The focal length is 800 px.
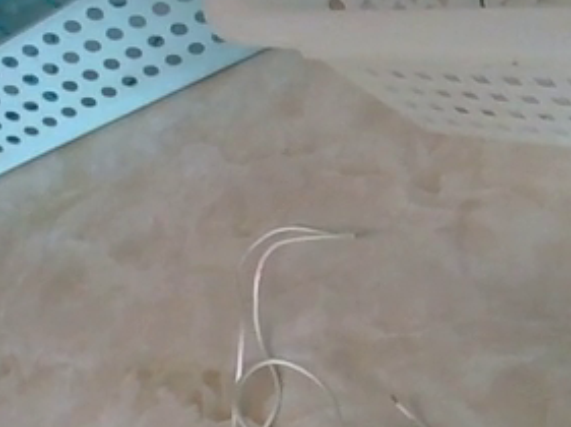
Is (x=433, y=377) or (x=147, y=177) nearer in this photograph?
(x=433, y=377)

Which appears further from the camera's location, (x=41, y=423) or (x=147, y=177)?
(x=147, y=177)

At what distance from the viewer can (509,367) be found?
0.263m

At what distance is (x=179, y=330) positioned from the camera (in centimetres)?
34.6

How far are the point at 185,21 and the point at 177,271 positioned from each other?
0.422ft

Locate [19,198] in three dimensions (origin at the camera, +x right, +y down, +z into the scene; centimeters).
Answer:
(-16.2, -0.9, 47.4)

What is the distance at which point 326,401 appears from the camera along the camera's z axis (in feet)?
0.948

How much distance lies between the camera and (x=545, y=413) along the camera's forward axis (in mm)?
249

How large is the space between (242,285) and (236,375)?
0.042 m

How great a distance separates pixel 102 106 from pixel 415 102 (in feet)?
0.705

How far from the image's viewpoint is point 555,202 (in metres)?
0.288

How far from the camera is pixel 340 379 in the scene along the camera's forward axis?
11.47 inches

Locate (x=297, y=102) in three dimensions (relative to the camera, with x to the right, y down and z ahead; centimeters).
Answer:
(0.5, -5.3, 39.0)

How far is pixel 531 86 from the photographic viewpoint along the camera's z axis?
24.3 centimetres

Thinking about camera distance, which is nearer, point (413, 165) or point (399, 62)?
point (399, 62)

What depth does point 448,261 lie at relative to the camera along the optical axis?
29.6 cm

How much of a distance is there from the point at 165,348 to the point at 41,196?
16.6 centimetres

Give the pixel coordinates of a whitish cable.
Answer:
(248,395)
